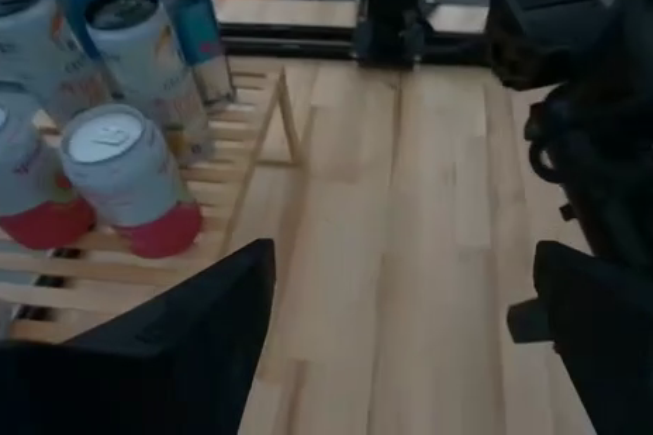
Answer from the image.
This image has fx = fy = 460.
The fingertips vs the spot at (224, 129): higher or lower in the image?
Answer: lower
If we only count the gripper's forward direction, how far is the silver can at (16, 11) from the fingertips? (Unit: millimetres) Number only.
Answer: 263
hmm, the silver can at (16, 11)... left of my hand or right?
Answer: left
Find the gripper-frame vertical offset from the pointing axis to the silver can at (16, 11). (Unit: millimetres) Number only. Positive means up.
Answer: 63
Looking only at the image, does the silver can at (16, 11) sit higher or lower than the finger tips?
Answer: higher
